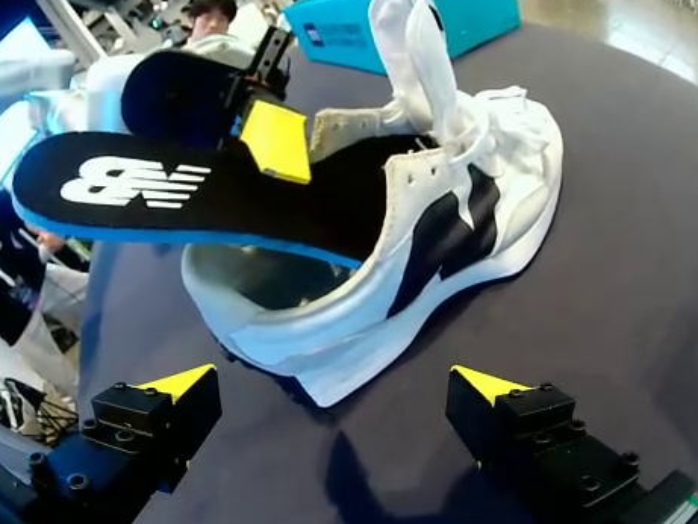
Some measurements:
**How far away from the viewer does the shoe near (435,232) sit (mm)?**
Estimated at 154 mm.

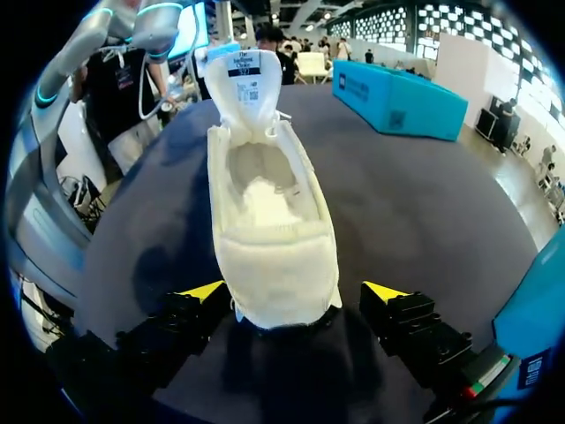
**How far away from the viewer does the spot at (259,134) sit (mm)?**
Estimated at 180 mm.

